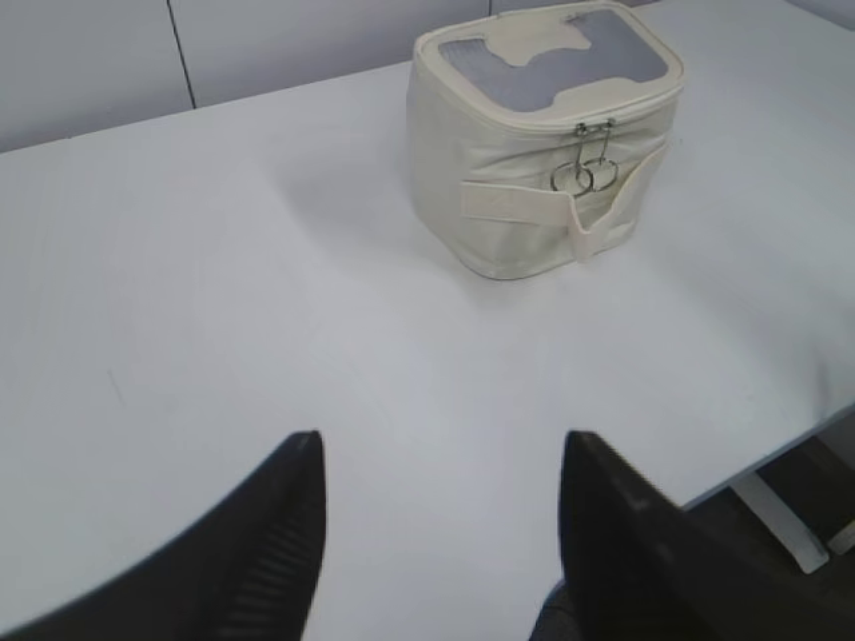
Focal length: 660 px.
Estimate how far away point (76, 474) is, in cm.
37.6
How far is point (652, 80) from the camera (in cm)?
43.9
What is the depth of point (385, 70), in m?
0.722
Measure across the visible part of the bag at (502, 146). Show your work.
Real span ≈ 18.7 cm
Edges: (410, 159), (671, 124)
Apparent span = sqrt((671 - 410)^2 + (159 - 124)^2) = 263 px
